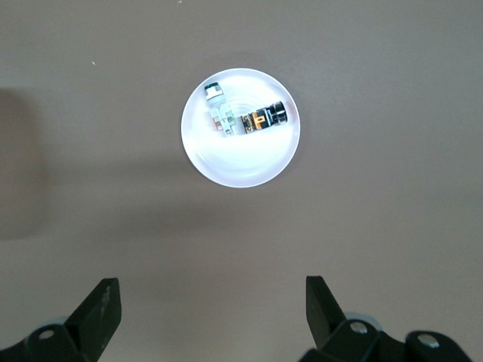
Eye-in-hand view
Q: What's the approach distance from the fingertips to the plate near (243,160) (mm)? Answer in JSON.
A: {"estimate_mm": 356}
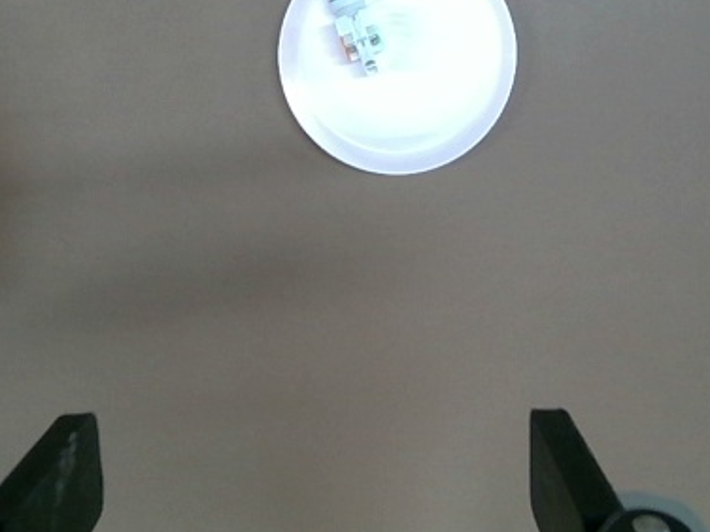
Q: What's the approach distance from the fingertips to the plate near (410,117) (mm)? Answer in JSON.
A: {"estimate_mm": 434}
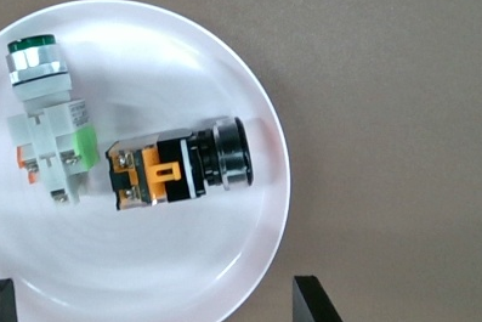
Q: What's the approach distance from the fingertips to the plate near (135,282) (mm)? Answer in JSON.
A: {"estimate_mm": 93}
